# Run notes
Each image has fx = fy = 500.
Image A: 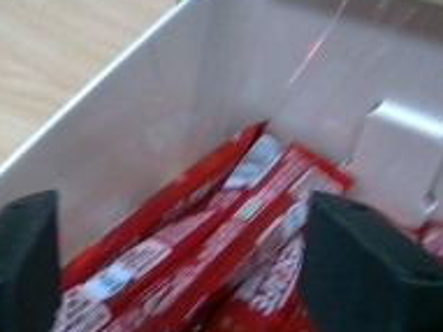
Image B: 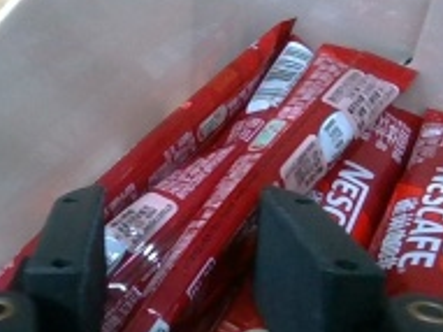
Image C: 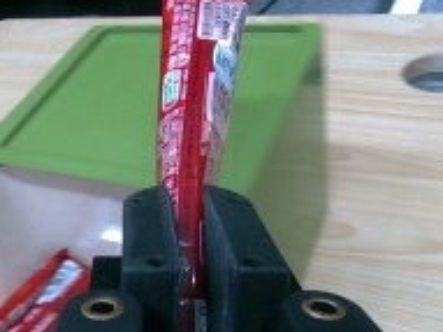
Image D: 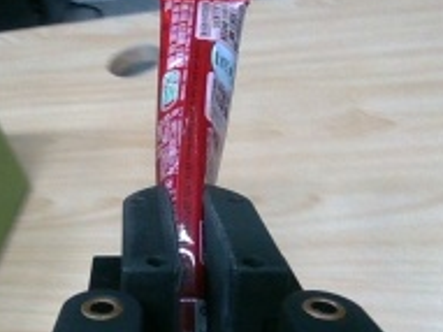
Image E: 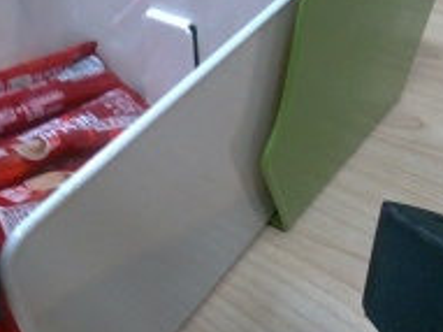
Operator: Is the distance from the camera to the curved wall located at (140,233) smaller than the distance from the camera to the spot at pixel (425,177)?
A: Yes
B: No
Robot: A
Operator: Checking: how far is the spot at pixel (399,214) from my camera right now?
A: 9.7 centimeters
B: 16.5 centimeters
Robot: A
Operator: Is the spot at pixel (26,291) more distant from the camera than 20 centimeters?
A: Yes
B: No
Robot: B
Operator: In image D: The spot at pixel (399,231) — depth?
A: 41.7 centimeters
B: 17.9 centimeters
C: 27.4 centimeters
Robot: C
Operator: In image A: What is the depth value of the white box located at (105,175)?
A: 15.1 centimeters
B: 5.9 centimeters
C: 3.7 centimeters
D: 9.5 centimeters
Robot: A
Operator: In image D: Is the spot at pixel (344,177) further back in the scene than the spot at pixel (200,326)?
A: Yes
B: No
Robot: A
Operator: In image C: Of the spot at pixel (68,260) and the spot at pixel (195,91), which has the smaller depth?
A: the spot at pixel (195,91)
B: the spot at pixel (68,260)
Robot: A
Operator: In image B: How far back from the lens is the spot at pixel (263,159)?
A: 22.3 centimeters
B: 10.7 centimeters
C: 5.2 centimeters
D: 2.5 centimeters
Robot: B
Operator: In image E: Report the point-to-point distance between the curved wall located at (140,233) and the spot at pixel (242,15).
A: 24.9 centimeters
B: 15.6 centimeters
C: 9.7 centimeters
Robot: C
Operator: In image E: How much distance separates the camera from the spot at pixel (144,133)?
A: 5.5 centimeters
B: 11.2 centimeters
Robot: B
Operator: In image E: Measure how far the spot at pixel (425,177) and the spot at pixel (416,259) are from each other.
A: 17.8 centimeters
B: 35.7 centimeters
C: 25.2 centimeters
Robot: A
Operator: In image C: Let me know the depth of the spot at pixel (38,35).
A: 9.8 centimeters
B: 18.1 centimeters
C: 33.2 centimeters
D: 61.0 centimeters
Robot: D
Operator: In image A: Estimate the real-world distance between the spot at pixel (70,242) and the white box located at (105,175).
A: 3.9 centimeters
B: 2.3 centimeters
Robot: B
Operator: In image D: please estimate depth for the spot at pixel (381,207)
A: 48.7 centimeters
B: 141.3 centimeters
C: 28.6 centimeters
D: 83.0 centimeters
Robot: C
